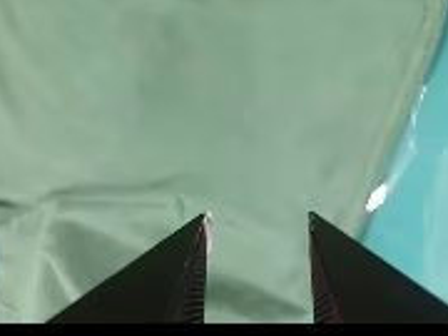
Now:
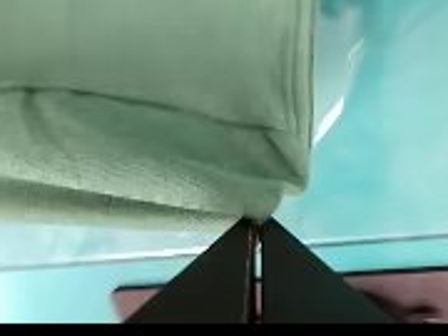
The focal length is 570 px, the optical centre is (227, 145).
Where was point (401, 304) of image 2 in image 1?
out of view
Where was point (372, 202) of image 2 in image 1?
out of view
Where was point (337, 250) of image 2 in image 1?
out of view
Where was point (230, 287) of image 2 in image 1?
on the gripper
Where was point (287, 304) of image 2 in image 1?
on the gripper
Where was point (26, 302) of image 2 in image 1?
out of view
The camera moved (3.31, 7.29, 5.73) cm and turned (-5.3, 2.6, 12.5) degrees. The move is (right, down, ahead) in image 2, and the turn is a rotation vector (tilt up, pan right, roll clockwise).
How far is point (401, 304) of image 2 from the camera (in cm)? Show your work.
Same point in image 1: out of view, so can't triangulate
Estimated depth ≈ 34.4 cm
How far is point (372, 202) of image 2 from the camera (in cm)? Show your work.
Same point in image 1: out of view, so can't triangulate
Estimated depth ≈ 31.1 cm
